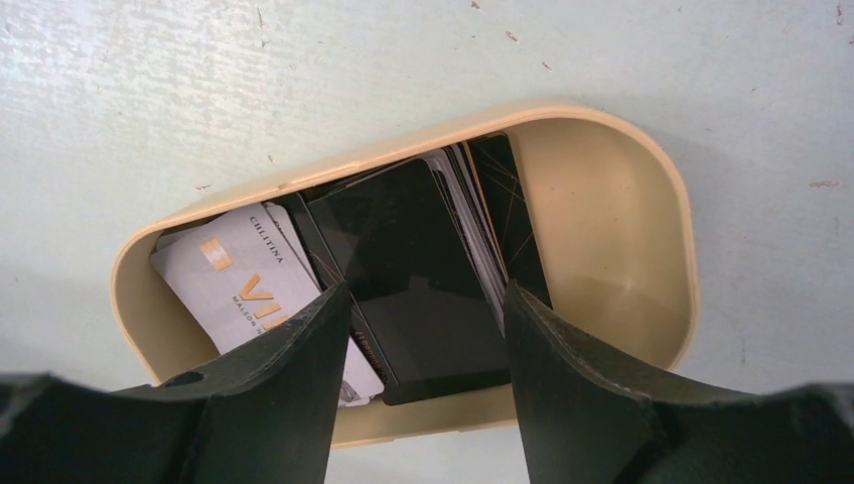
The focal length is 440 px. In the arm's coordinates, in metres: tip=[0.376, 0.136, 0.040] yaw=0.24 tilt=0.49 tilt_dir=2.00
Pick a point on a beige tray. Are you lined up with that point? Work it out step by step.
Beige tray: at (603, 187)
Going straight down, the gripper lands at: (426, 289)
Gap right in the picture: about 0.060 m
Gap up in the picture: about 0.032 m
Picture right, in the arm's axes = (cos(yaw), sin(yaw)) = (cos(0.24), sin(0.24)) = (0.971, 0.238)
Picture up, in the arm's axes = (-sin(yaw), cos(yaw)) = (-0.238, 0.971)
Move = gap right * picture right + gap up * picture up = 0.060 * (0.971, 0.238) + 0.032 * (-0.238, 0.971) = (0.051, 0.045) m
Target = tip + move = (0.376, 0.136) + (0.051, 0.045) = (0.427, 0.181) m
Distance to move = sqrt(0.051^2 + 0.045^2) = 0.068 m
Lined up (within 0.02 m)? 0.068 >= 0.02, so no
